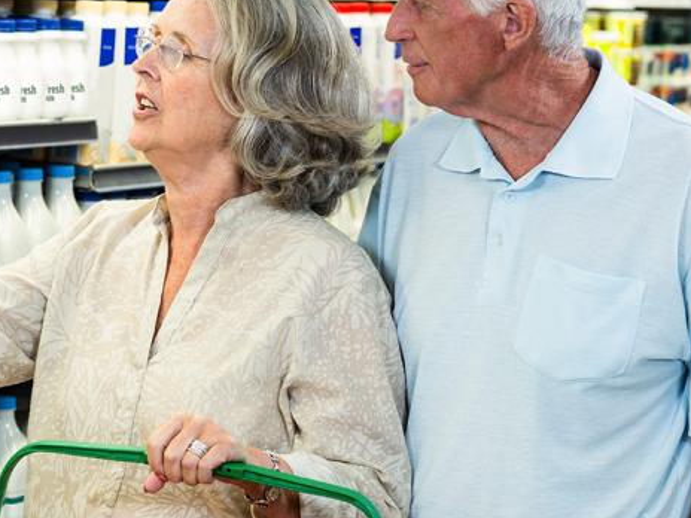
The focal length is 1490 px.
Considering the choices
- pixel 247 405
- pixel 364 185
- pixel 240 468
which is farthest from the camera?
pixel 364 185

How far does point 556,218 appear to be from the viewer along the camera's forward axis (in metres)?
1.92

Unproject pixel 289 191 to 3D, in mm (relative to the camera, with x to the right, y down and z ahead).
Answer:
(-74, -89, 1961)

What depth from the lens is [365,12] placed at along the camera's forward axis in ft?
12.5

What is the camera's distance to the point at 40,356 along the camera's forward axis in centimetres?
196

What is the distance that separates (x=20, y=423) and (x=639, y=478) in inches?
73.1

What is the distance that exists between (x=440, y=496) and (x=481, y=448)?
85 millimetres

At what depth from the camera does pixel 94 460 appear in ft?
6.05

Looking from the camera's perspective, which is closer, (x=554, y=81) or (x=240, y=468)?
(x=240, y=468)

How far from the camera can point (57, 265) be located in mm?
1996

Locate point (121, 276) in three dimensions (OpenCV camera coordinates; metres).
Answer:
(-0.30, 0.02, 1.95)

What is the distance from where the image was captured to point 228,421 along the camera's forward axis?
1789 millimetres

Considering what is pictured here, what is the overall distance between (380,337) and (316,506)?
270mm

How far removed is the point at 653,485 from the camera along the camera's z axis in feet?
6.44

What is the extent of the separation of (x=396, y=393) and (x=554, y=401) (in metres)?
0.20

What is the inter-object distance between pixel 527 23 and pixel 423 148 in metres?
0.24

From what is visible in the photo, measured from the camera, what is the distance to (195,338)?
6.06ft

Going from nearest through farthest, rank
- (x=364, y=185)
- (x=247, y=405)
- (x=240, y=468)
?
(x=240, y=468)
(x=247, y=405)
(x=364, y=185)

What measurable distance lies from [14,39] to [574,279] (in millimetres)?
1581

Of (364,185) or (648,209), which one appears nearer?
(648,209)

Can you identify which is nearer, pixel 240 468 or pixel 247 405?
pixel 240 468

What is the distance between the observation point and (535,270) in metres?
1.90

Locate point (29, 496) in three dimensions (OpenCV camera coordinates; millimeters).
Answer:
(-419, 315, 1957)
